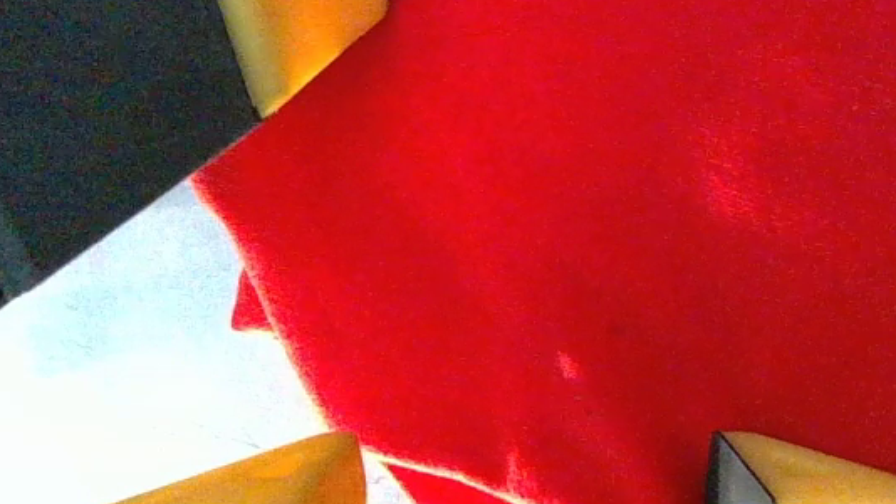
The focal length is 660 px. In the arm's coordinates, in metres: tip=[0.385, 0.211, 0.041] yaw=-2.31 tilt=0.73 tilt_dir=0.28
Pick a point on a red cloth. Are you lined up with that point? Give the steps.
Red cloth: pixel (702, 116)
Spot straight below the gripper: (594, 430)
Offset right in the picture ≈ 0.016 m
Offset up in the picture ≈ 0.049 m
Picture right, in the arm's axes = (cos(yaw), sin(yaw)) = (cos(-2.31), sin(-2.31)) = (-0.674, -0.739)
Picture up, in the arm's axes = (-sin(yaw), cos(yaw)) = (0.739, -0.674)
Move = offset right * picture right + offset up * picture up = 0.016 * (-0.674, -0.739) + 0.049 * (0.739, -0.674) = (0.025, -0.045) m
Goal = tip + move = (0.385, 0.211) + (0.025, -0.045) = (0.410, 0.166) m
Length of the move = sqrt(0.025^2 + (-0.045)^2) = 0.051 m
Lined up (within 0.02 m)? 0.051 >= 0.02, so no
